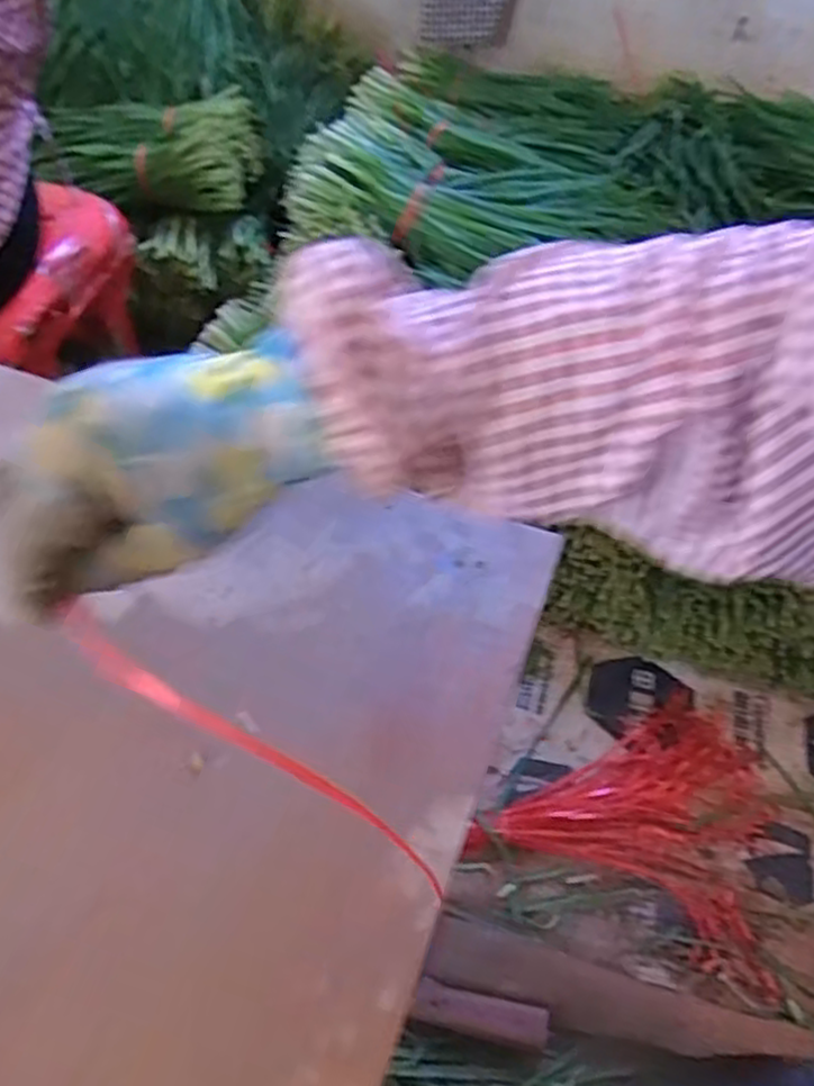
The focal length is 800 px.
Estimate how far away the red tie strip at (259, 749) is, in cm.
31.6
